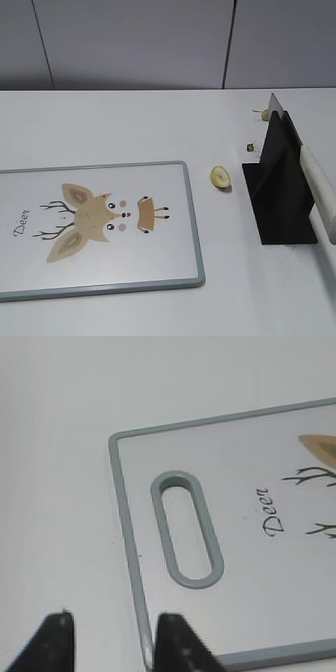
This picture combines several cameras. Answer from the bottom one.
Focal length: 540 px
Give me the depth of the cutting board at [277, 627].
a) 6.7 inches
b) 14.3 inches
b) 14.3 inches
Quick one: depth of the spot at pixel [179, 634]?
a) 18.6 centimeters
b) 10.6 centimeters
b) 10.6 centimeters
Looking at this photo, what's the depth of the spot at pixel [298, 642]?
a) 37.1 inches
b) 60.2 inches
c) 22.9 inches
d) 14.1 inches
d) 14.1 inches
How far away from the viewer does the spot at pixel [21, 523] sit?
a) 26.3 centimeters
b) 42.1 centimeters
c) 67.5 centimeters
b) 42.1 centimeters
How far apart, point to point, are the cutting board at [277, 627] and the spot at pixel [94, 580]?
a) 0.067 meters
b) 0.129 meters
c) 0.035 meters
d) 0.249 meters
b) 0.129 meters
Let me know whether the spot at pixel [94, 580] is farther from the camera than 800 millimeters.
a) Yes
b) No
b) No
